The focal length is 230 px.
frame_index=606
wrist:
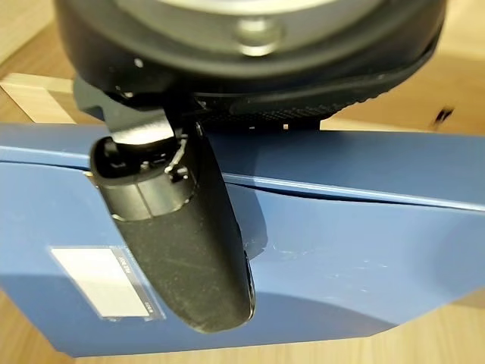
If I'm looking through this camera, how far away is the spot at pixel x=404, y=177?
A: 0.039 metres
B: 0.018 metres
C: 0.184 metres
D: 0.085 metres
D
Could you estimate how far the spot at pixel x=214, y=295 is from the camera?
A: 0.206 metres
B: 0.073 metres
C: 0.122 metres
B
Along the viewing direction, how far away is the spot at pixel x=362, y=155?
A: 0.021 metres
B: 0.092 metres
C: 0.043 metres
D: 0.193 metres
B
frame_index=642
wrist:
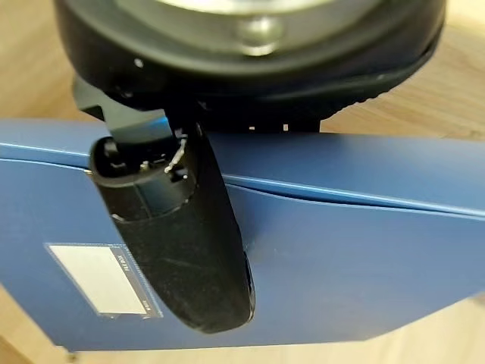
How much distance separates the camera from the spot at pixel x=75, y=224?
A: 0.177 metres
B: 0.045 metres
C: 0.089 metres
C
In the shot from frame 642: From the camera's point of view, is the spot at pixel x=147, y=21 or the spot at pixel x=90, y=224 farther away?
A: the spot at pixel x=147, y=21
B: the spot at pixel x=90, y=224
B
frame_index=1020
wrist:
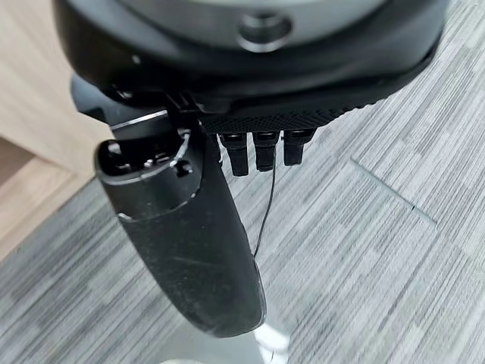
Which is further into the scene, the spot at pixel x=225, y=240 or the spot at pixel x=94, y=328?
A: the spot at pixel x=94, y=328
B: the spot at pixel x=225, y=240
A
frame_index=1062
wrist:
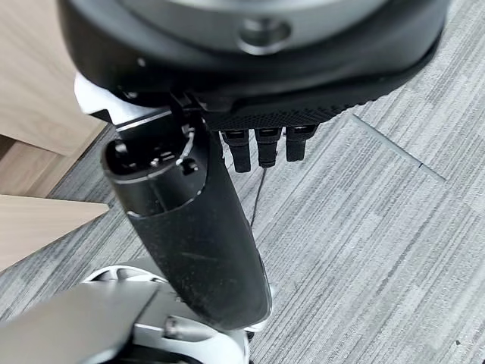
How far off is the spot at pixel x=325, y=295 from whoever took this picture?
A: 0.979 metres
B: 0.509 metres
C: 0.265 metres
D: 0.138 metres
B
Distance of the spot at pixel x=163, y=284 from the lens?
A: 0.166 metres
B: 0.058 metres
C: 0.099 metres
A
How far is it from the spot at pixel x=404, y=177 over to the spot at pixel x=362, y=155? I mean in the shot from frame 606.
0.017 metres
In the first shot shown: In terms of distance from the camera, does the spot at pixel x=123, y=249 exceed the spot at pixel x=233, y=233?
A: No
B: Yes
B
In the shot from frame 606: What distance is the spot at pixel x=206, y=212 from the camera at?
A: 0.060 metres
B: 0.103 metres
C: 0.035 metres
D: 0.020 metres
A
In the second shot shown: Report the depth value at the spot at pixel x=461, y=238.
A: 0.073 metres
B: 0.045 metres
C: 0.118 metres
A
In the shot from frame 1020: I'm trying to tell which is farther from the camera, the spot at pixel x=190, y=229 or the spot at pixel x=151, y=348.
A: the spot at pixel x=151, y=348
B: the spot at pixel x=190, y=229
A
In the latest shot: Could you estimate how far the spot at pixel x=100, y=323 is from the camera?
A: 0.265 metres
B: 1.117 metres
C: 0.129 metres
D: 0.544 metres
C
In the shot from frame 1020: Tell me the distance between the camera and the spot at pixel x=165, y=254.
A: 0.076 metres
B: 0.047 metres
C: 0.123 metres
A
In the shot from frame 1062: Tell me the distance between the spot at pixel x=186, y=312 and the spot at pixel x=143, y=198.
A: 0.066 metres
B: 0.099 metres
B
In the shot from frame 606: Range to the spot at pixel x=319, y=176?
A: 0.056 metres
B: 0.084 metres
B
